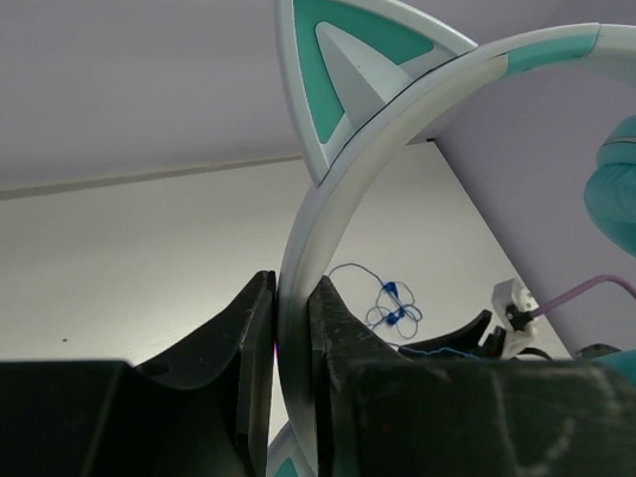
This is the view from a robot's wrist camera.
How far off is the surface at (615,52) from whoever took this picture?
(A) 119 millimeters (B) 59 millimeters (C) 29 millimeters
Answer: (A) 119 millimeters
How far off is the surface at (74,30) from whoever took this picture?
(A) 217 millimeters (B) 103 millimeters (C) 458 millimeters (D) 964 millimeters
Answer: (C) 458 millimeters
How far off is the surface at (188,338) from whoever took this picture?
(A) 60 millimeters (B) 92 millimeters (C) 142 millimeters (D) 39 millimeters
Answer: (B) 92 millimeters
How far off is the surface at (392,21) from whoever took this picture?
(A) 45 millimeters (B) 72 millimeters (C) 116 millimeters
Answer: (C) 116 millimeters
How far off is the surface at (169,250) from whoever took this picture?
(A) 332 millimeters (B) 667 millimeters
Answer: (B) 667 millimeters
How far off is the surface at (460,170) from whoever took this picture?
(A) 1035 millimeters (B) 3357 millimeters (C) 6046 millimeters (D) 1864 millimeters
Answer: (A) 1035 millimeters
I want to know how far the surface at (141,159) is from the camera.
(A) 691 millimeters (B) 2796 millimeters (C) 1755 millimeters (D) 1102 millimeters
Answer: (A) 691 millimeters
